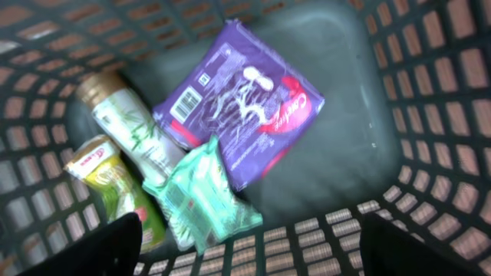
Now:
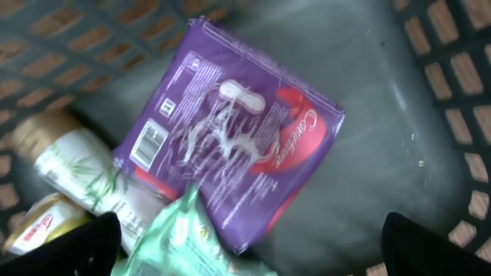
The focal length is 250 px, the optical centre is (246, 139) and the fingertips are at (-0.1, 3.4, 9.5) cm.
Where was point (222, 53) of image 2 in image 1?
[248, 47]
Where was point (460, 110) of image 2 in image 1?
[400, 108]
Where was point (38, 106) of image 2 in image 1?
[99, 67]
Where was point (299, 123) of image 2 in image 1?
[294, 101]
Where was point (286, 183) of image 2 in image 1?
[280, 142]
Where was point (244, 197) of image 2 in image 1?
[250, 148]
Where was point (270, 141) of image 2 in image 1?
[274, 110]
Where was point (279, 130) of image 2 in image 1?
[280, 104]
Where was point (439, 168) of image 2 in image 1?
[385, 149]
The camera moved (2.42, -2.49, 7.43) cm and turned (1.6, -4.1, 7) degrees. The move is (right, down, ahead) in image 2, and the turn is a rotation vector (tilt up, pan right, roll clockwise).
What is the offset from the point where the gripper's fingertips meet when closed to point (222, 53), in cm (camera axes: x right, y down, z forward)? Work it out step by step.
Same point in image 1: (248, 47)
Lens distortion: small
Corrected for the turn = (248, 47) rotated by (-1.6, 4.1, -7) degrees = (255, 54)
Parallax in x = 255 - 222 = 33 px
Pixels from centre = 255 - 246 = 9 px
Depth = (focal length · move right - pixels from centre · move ahead) / parallax = (250 · 2.42 - 9 · 7.43) / 33 = (605 - 66.87) / 33 = 538.13 / 33 = 16.3 cm
Right of the camera = (x - centre x) · depth / focal length = (222 - 246) · 16.3 / 250 = -1.6 cm
Down from the camera = (y - centre y) · depth / focal length = (53 - 139) · 16.3 / 250 = -5.6 cm
From the fingertips = (right, down, depth) - fingertips = (-1.6, -5.6, 16.3) - (-0.1, 3.4, 9.5) = (-1.5, -9.0, 6.8) cm
If I closed now, would that point be between the fingertips? no
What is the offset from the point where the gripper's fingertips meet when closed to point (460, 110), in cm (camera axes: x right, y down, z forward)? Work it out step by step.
Same point in image 1: (400, 108)
Lens distortion: small
Corrected for the turn = (400, 108) rotated by (-1.6, 4.1, -7) degrees = (420, 93)
Parallax in x = 420 - 460 = -40 px
Pixels from centre = 420 - 246 = 174 px
Depth = (focal length · move right - pixels from centre · move ahead) / parallax = (250 · 2.42 - 174 · 7.43) / (-40) = (605 - 1292.82) / (-40) = -687.82 / (-40) = 17.2 cm
Right of the camera ≈ 15.0 cm
Down from the camera ≈ -2.0 cm
From the fingertips = (right, down, depth) - fingertips = (15.0, -2.0, 17.2) - (-0.1, 3.4, 9.5) = (15.1, -5.4, 7.7) cm
If I closed now, would that point be between the fingertips? no
